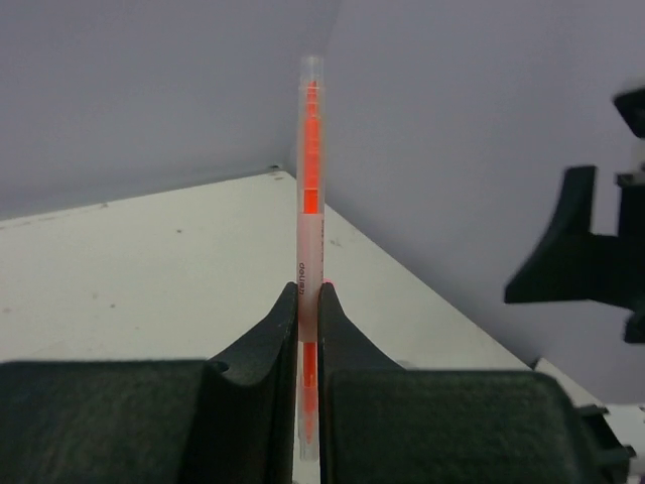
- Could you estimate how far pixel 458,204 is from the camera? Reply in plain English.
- Looks like 793 millimeters.
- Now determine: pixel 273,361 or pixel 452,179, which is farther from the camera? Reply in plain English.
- The farther one is pixel 452,179.
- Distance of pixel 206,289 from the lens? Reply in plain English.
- 591 millimeters.
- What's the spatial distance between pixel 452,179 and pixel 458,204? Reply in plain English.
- Roughly 50 millimeters.
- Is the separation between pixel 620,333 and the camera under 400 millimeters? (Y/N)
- N
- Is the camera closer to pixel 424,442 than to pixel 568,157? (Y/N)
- Y
